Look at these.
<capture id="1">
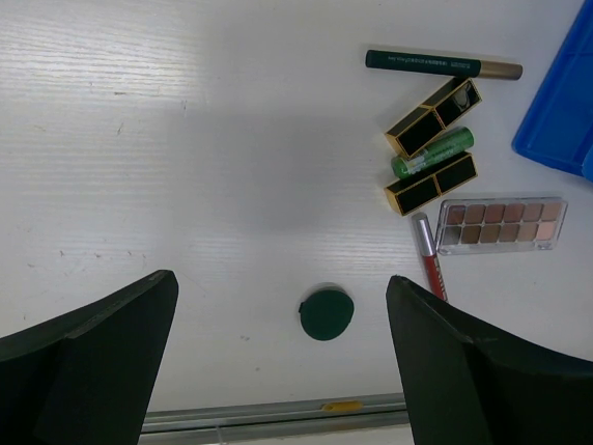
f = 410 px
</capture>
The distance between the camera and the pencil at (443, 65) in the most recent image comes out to 32 centimetres.
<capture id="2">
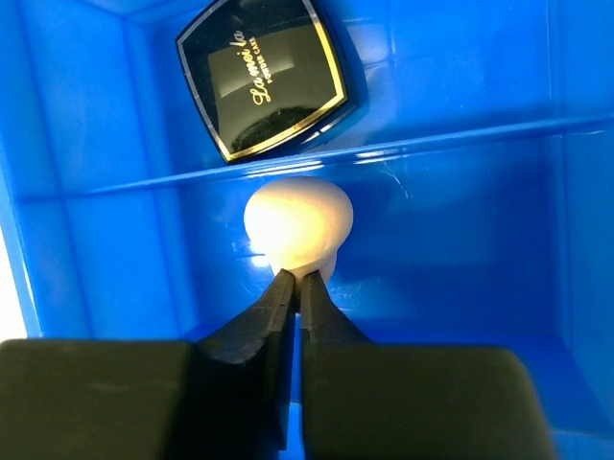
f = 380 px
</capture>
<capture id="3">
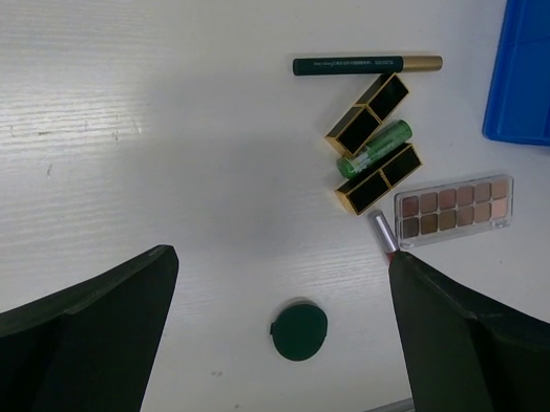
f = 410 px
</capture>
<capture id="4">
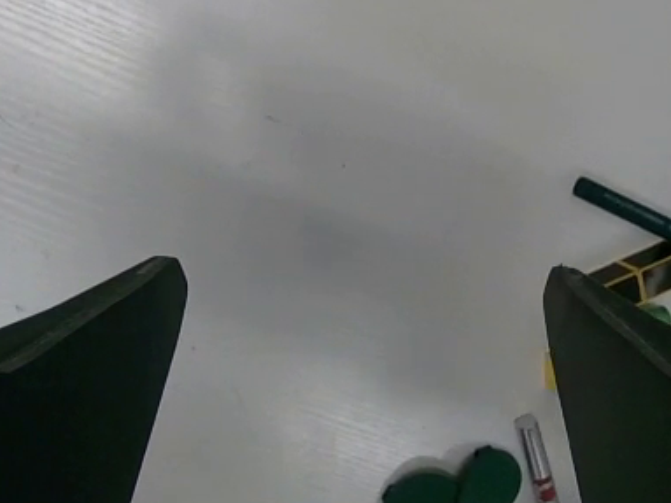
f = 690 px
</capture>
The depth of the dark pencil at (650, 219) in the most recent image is 41 centimetres.
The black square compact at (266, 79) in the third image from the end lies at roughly 15 centimetres from the camera.
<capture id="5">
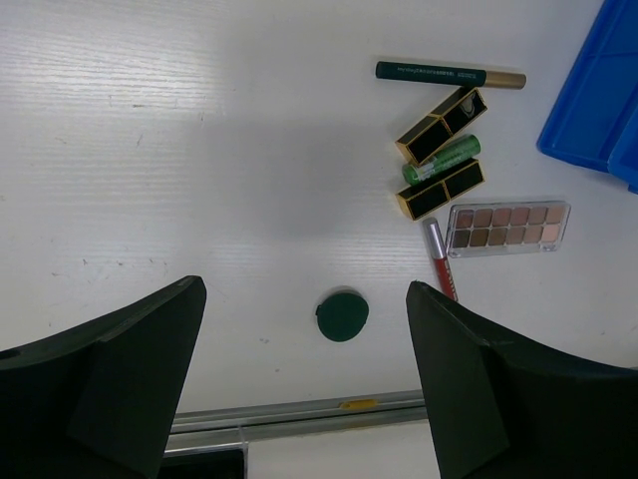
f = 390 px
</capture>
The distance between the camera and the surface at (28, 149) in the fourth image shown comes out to 33 centimetres.
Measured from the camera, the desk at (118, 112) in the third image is 30 centimetres away.
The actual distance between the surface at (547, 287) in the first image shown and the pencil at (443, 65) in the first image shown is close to 27 centimetres.
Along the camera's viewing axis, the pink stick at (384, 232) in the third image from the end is 37 centimetres out.
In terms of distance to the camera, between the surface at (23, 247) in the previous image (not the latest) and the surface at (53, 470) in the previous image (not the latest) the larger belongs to the surface at (23, 247) in the previous image (not the latest).
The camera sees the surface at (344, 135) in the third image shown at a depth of 32 centimetres.
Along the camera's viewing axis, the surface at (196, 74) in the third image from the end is 31 centimetres out.
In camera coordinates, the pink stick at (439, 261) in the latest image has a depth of 39 centimetres.
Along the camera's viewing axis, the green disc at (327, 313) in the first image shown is 38 centimetres out.
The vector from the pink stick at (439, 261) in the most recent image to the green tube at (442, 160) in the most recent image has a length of 10 centimetres.
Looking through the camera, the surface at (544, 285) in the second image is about 15 centimetres away.
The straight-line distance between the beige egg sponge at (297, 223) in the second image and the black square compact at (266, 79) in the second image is 6 centimetres.
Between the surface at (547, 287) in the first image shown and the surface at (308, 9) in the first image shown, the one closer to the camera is the surface at (308, 9) in the first image shown.
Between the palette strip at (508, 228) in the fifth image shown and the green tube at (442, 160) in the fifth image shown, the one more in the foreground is the green tube.
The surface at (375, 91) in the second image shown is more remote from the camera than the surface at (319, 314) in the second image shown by 6 centimetres.
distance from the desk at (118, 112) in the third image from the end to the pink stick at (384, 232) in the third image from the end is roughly 24 centimetres
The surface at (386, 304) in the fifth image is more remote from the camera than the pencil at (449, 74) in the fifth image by 9 centimetres.
